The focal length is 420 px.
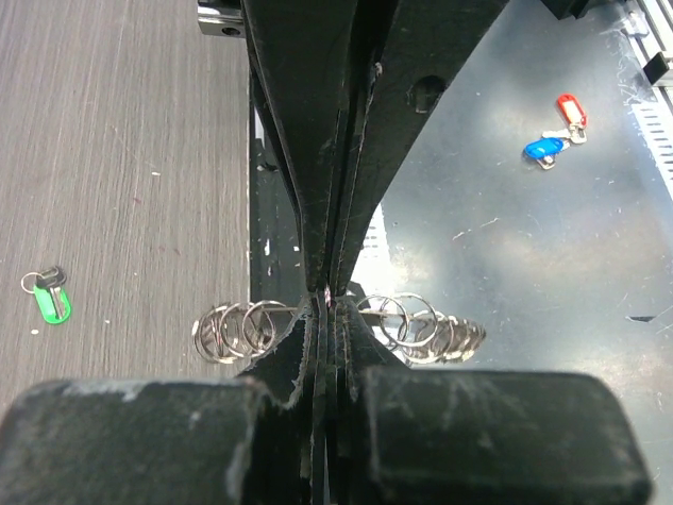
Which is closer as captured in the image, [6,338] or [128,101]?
[6,338]

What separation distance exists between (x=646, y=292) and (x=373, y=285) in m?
0.279

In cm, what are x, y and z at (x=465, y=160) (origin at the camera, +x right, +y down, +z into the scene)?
(14.3, -10.3, 46.4)

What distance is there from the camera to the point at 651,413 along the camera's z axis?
0.372 metres

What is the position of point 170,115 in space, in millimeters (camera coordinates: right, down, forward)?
(-185, -153, 465)

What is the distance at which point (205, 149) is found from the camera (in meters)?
0.451

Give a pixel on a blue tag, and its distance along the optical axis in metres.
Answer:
(542,151), 0.459 metres

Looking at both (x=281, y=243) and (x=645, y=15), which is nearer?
(x=281, y=243)

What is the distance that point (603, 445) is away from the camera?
0.033 m

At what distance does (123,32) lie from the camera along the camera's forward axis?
1.666 feet

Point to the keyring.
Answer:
(236,330)

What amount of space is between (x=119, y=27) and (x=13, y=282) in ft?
1.089

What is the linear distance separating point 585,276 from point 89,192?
1.675 feet

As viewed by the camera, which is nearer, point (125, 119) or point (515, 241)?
point (515, 241)

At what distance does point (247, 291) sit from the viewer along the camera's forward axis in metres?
0.394

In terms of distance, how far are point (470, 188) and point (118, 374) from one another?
0.388 metres

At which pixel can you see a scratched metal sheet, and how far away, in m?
[507, 242], 0.429 m

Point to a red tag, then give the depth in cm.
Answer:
(571, 104), 49.6 cm

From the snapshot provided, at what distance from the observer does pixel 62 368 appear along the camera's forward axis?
0.357m

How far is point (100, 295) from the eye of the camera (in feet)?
1.258

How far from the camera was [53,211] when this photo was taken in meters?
0.412
